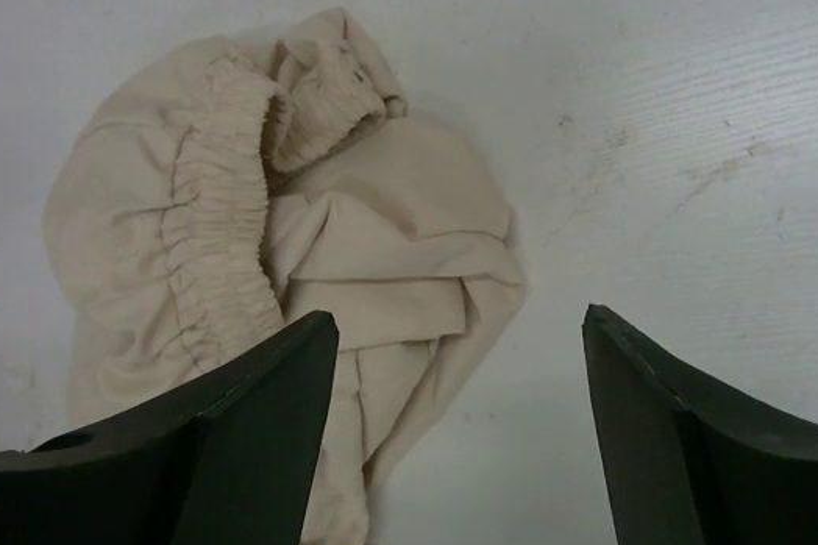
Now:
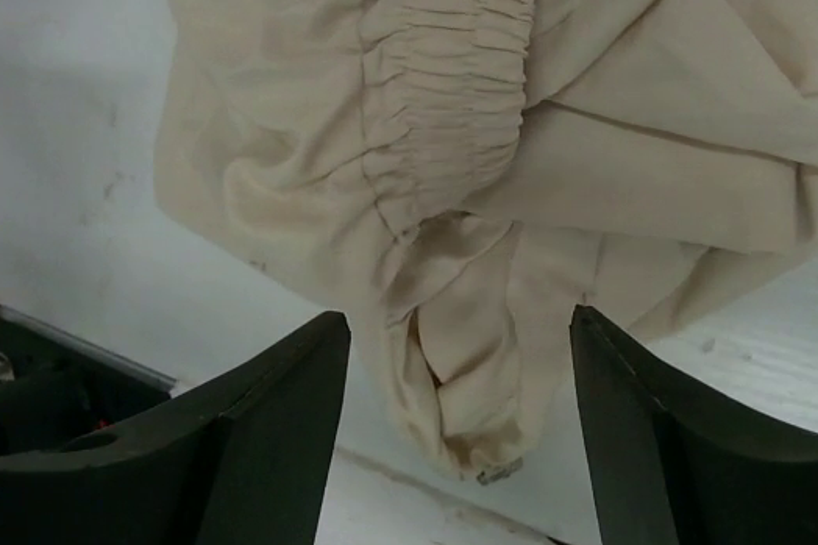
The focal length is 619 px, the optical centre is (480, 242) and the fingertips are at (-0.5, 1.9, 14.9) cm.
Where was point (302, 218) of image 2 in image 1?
[149, 384]
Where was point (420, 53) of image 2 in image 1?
[201, 269]
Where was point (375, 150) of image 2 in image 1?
[187, 330]
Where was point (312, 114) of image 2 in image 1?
[144, 316]
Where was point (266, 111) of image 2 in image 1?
[116, 321]
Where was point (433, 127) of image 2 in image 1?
[220, 308]
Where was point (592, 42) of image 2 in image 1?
[301, 242]
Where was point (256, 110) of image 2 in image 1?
[111, 322]
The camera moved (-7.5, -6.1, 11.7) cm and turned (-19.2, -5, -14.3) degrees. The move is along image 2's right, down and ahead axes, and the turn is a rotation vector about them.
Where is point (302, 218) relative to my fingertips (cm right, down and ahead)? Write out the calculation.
In image 1: (149, 384)
Lens distortion: small
Without the rotation = (149, 384) rotated by (19.2, 5, 14.3) degrees = (217, 98)
Disparity in y = 98 - 218 = -120 px
Pixels from centre = 98 - 242 = -144 px
Depth = (focal length * move down - pixels from centre * move ahead) / disparity = (619 * (-6.1) - (-144) * 11.7) / (-120) = (-3775.9 - (-1684.8)) / (-120) = -2091.1 / (-120) = 17.4 cm
Right of the camera = (x - centre x) * depth / focal length = (302 - 480) * 17.4 / 619 = -5.0 cm
Down from the camera = (y - centre y) * depth / focal length = (218 - 242) * 17.4 / 619 = -0.7 cm
Offset = (right, down, depth) - fingertips = (-5.0, -0.7, 17.4) - (-0.5, 1.9, 14.9) = (-4.5, -2.6, 2.5) cm
Between the fingers? no
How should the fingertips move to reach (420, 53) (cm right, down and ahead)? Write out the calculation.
In image 1: (201, 269)
Lens distortion: small
Without the rotation = (201, 269) rotated by (19.2, 5, 14.3) degrees = (277, -6)
Disparity in x = 277 - 420 = -143 px
Pixels from centre = 277 - 480 = -203 px
Depth = (focal length * move right - pixels from centre * move ahead) / disparity = (619 * (-7.5) - (-203) * 11.7) / (-143) = (-4642.5 - (-2375.1)) / (-143) = -2267.4 / (-143) = 15.9 cm
Right of the camera = (x - centre x) * depth / focal length = (420 - 480) * 15.9 / 619 = -1.5 cm
Down from the camera = (y - centre y) * depth / focal length = (53 - 242) * 15.9 / 619 = -4.9 cm
Offset = (right, down, depth) - fingertips = (-1.5, -4.9, 15.9) - (-0.5, 1.9, 14.9) = (-1.0, -6.8, 1.0) cm
Between the fingers? no
